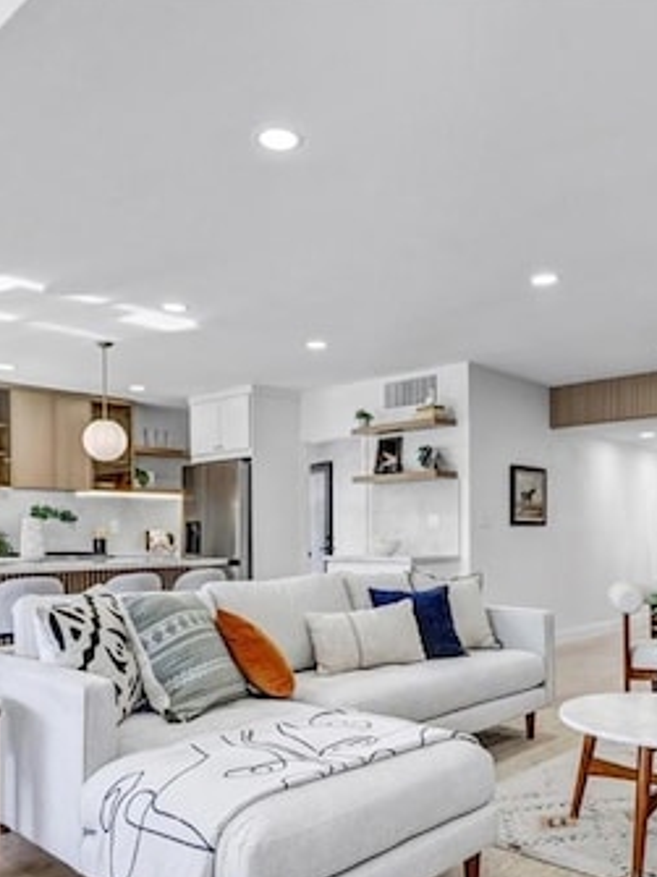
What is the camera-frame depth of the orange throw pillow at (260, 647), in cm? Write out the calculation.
Edge pixels: (228, 609), (284, 699)
Actual size across the view ≈ 41.3 cm
Apparent size = √((284 - 228)² + (699 - 609)²) = 106 px
Focal length ≈ 770 px
Depth = focal length × actual size / apparent size = 770 × 41.3 / 106 = 300.0 cm
